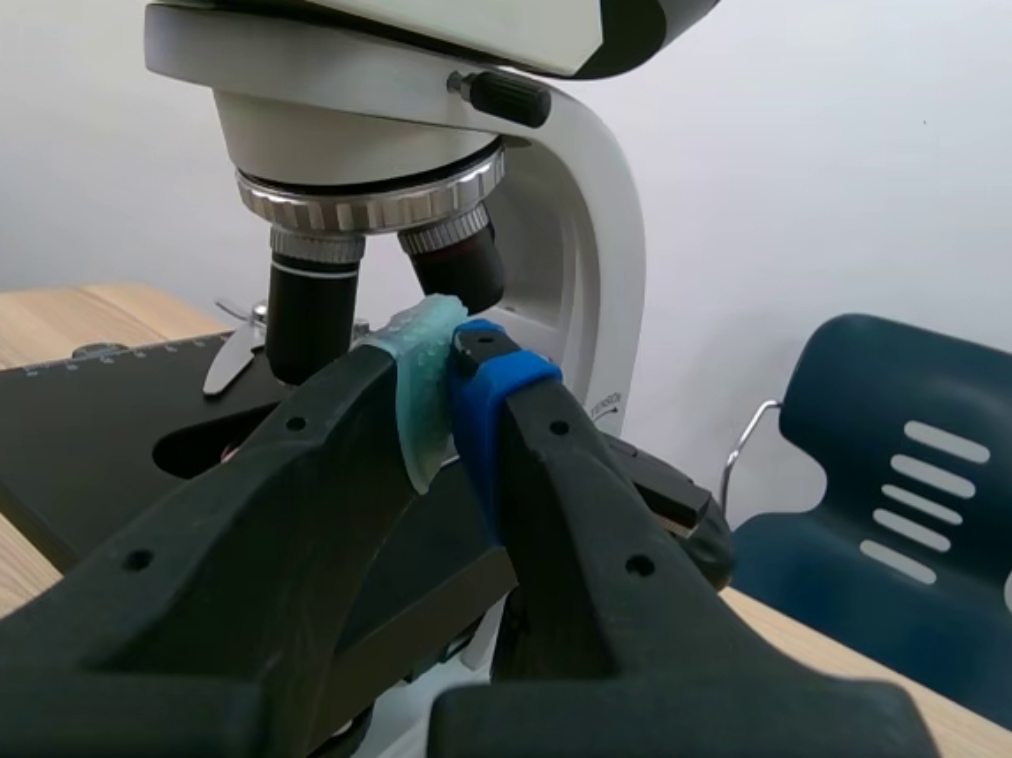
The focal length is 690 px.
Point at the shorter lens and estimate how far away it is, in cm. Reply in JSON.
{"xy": [460, 255], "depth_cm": 17.5}
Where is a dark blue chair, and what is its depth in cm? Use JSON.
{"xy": [892, 476], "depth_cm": 99.3}
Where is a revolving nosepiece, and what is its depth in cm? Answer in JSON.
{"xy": [371, 195], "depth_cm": 15.2}
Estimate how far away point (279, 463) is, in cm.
8.2
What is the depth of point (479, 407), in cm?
10.5
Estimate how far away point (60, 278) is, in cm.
115.0
